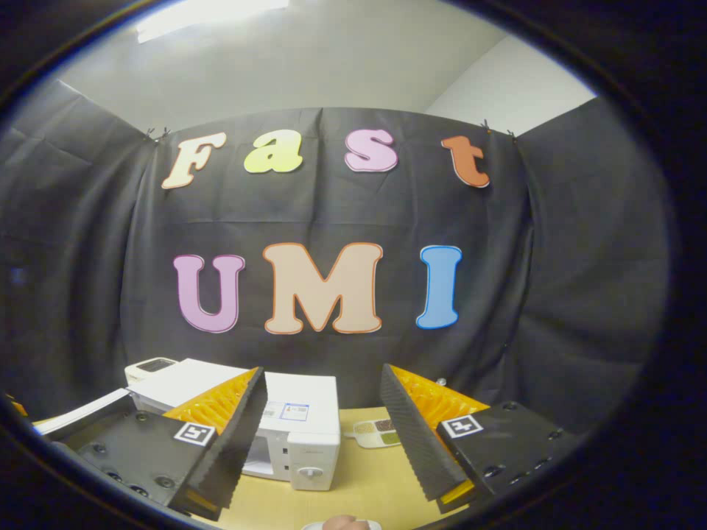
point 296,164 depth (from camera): 29.4 inches
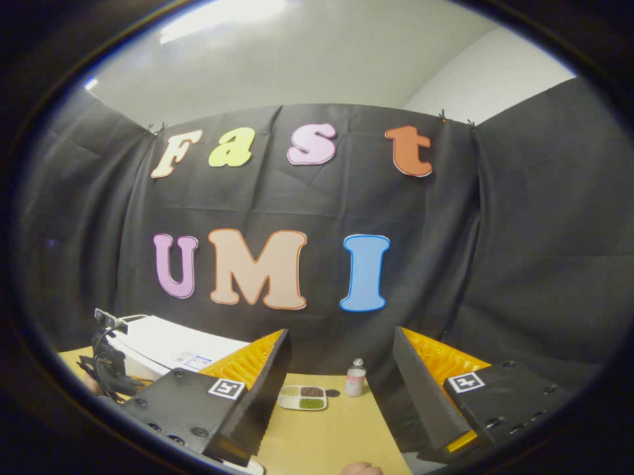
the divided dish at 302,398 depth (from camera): 20.0 inches
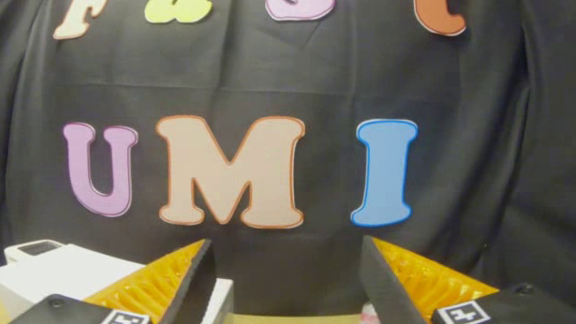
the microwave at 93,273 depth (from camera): 18.4 inches
